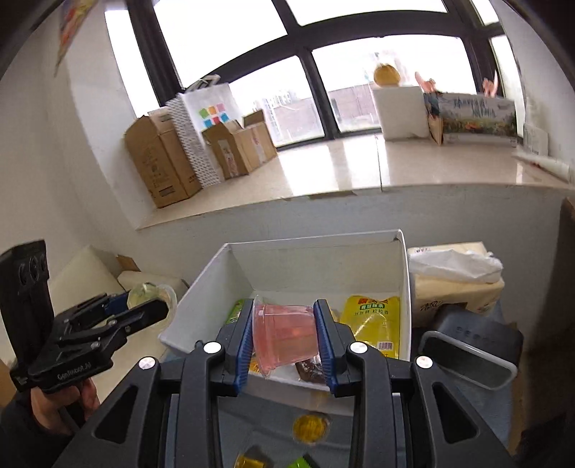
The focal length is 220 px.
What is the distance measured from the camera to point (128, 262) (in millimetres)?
1006

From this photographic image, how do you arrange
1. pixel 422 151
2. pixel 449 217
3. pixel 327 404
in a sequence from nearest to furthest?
pixel 327 404 → pixel 449 217 → pixel 422 151

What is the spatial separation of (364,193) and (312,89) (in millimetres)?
625

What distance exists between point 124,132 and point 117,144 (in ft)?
0.219

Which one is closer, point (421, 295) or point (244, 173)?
point (421, 295)

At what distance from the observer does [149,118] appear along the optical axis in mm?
580

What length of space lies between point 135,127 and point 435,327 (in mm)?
1015

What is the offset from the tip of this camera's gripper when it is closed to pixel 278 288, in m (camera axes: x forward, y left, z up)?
(0.273, 0.010, -0.036)

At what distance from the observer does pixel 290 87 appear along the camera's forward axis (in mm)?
744

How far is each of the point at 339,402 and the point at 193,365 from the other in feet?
0.509

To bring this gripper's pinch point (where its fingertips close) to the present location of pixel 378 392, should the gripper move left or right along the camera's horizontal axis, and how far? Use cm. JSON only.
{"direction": "right", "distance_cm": 2.8}

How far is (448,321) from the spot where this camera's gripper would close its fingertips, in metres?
0.191

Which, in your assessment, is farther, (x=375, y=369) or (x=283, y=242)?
(x=283, y=242)

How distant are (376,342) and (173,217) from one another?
2.118 feet

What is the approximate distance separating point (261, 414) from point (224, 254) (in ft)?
0.859

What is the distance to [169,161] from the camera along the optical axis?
26.96 inches

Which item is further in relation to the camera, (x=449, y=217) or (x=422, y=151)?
(x=422, y=151)

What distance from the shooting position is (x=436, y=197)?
31.0 centimetres

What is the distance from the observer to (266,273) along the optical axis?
15.24 inches

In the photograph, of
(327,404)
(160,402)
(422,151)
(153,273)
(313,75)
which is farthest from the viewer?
(153,273)

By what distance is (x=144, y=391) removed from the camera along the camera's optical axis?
0.050 m

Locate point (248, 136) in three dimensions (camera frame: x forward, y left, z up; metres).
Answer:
(0.709, 0.127, 0.399)

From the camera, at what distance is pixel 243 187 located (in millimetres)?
607

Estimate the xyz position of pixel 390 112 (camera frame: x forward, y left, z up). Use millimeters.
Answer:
(522, -327, 415)

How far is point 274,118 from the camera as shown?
865 mm

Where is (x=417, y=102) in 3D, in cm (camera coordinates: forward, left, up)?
(45.8, -39.7, 43.5)

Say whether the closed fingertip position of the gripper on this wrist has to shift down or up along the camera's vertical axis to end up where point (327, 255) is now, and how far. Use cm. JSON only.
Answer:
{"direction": "up", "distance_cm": 2.7}
